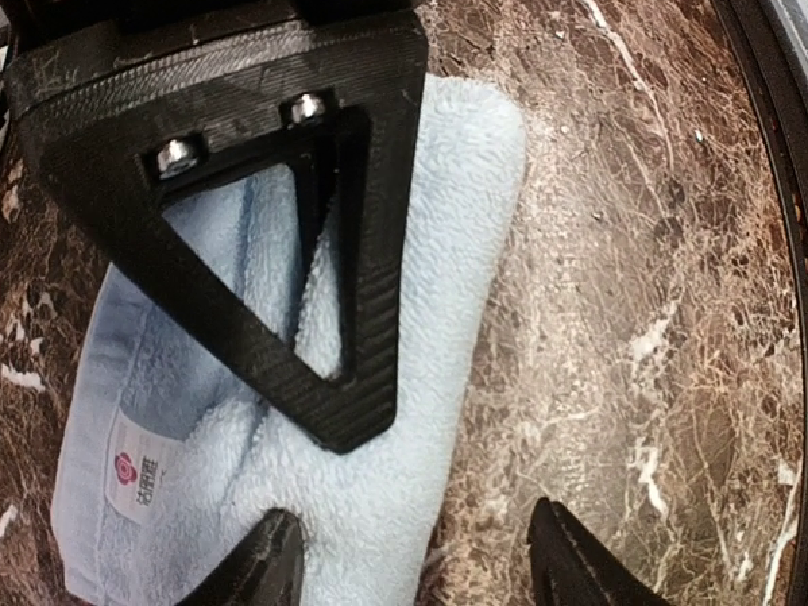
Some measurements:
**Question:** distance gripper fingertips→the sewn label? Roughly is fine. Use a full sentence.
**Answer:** The straight-line distance between the gripper tips and the sewn label is 7cm.

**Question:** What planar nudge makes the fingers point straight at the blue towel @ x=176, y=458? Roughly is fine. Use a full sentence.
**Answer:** Lining up the fingers on the blue towel means moving them 6cm left and 1cm up.

